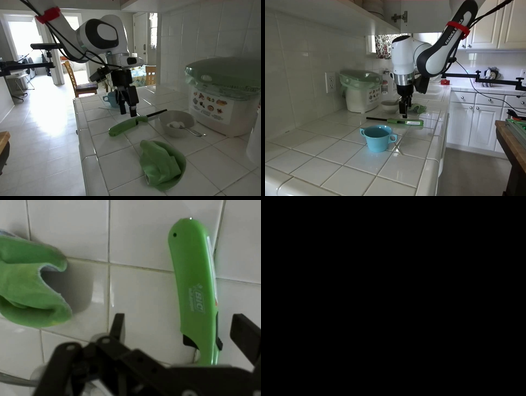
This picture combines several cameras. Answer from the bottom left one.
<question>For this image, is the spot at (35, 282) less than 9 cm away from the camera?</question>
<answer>no</answer>
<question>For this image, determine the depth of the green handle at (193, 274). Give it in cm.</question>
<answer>The distance from the camera to the green handle at (193, 274) is 17.5 cm.</answer>
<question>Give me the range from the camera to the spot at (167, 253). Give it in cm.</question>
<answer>The range from the camera to the spot at (167, 253) is 20.5 cm.</answer>
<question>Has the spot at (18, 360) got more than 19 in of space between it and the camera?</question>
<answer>no</answer>
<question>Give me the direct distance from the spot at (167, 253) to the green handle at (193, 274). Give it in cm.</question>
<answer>The vector from the spot at (167, 253) to the green handle at (193, 274) has a length of 4.3 cm.</answer>
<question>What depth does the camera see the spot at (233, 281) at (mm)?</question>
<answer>The spot at (233, 281) has a depth from the camera of 189 mm.</answer>
